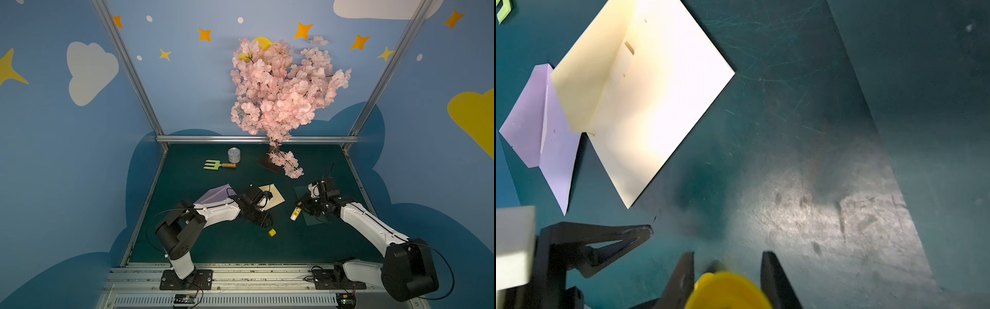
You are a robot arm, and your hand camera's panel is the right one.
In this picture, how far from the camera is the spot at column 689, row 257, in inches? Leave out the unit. 3.8
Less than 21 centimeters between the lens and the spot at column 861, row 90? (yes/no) yes
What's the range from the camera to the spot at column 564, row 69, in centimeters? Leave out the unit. 20.5
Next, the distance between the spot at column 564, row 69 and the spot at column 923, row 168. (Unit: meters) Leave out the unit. 0.273
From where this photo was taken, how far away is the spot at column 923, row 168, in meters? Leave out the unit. 0.137
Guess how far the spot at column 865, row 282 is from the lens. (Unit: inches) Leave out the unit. 6.8
